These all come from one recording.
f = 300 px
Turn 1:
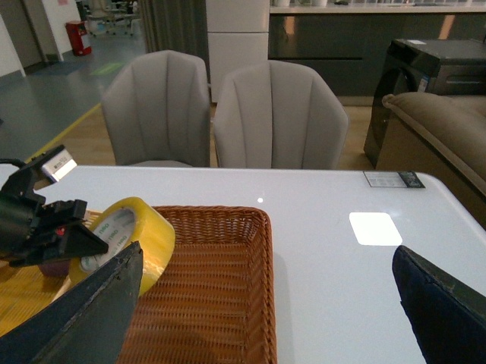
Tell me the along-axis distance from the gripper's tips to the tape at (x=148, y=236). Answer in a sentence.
The fingertips would draw level with the tape at (x=148, y=236) after a forward move of 18.3 cm.
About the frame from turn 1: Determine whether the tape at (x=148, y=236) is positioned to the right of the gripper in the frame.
no
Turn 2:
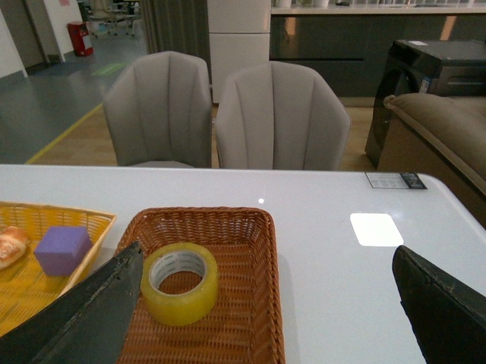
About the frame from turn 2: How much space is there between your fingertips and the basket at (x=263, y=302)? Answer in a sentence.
The distance from the fingertips to the basket at (x=263, y=302) is 35.4 cm.
